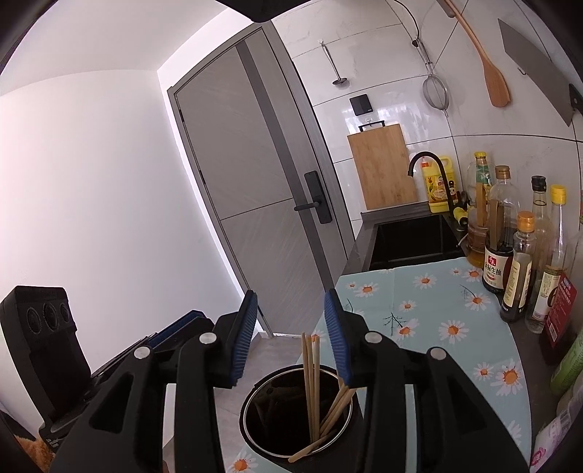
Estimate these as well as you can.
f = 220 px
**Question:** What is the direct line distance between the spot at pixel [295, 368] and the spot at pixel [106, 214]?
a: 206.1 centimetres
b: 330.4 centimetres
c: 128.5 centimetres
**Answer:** c: 128.5 centimetres

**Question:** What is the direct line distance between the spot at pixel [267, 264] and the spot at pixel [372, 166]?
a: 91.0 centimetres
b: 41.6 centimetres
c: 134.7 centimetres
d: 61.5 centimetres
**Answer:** a: 91.0 centimetres

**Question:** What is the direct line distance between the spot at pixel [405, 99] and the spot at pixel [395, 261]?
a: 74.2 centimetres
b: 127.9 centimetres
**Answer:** a: 74.2 centimetres

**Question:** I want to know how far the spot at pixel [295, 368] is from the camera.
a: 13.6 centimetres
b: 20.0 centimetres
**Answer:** b: 20.0 centimetres

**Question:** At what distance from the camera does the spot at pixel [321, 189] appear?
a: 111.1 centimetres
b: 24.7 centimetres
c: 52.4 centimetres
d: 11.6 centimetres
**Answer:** a: 111.1 centimetres

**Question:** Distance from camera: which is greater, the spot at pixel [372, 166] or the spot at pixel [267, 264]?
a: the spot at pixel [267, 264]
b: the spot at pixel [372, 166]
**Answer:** a: the spot at pixel [267, 264]

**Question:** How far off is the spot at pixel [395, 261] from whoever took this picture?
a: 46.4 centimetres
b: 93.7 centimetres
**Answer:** b: 93.7 centimetres

